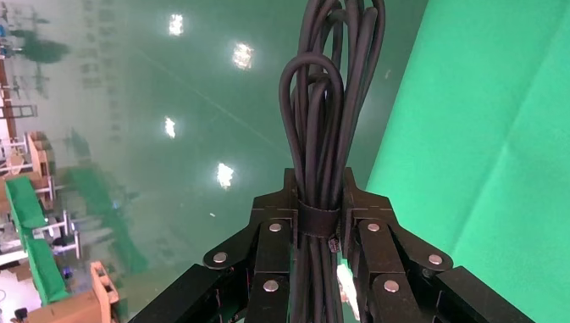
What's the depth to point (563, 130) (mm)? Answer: roughly 276 millimetres
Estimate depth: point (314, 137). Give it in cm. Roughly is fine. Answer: roughly 14 centimetres
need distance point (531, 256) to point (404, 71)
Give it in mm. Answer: roughly 205 millimetres
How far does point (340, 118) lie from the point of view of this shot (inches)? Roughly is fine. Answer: roughly 5 inches
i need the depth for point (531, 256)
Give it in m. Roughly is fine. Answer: roughly 0.31 metres
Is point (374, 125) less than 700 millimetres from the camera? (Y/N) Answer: Y
